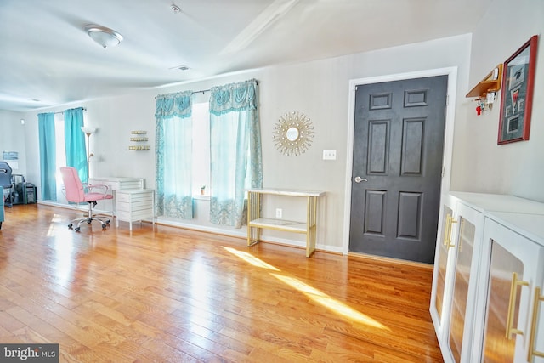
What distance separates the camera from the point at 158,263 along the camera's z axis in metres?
2.64

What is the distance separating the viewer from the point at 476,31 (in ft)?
7.23

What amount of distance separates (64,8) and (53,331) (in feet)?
7.95

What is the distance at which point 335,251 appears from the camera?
120 inches

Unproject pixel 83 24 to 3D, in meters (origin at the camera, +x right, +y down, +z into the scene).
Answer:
(-1.72, -1.43, 2.23)

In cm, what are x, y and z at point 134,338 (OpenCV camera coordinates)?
(-84, 97, 150)

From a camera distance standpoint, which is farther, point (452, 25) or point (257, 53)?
point (257, 53)

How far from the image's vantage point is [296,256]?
2932 mm

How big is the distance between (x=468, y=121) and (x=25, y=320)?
3849 mm

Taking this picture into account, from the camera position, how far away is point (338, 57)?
2893mm

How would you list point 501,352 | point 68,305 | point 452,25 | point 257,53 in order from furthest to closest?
point 257,53 → point 452,25 → point 68,305 → point 501,352

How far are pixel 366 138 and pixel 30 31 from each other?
3579mm

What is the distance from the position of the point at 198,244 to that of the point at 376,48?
10.6 feet

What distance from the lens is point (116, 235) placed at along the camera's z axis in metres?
3.64

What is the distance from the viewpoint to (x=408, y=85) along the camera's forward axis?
260 cm

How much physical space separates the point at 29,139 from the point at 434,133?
28.8 feet

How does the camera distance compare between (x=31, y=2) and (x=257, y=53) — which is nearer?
(x=31, y=2)

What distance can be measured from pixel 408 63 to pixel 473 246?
2.26 meters

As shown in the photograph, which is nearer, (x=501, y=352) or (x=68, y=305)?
(x=501, y=352)

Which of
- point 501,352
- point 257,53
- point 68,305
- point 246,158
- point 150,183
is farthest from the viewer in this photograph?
point 150,183

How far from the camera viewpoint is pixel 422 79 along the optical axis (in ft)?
8.34

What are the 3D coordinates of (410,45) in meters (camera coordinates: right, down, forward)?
(1.46, -1.43, 2.57)

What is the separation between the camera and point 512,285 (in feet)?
2.28
